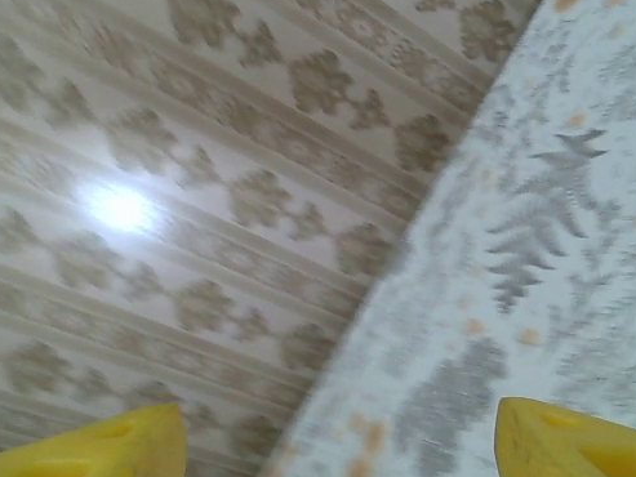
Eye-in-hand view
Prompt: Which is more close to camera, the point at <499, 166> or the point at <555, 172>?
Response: The point at <555, 172> is nearer.

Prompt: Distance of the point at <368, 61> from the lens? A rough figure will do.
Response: Approximately 54 centimetres.

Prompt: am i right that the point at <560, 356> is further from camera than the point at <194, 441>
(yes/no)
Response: No

